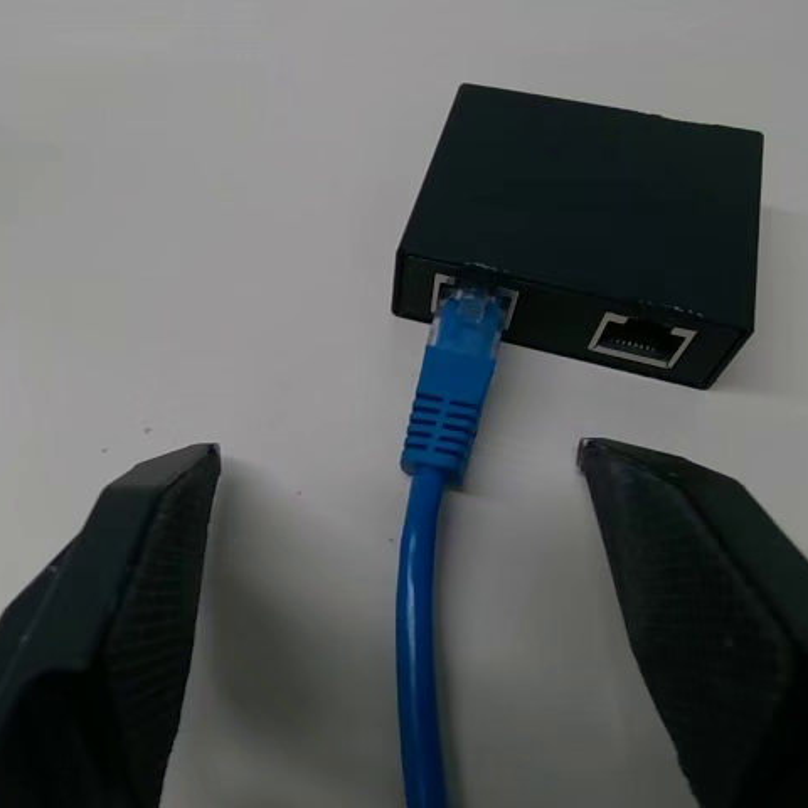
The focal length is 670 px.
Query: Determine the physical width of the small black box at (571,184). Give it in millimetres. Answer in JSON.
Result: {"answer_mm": 55}
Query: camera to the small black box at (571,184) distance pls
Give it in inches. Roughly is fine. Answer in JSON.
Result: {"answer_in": 4}
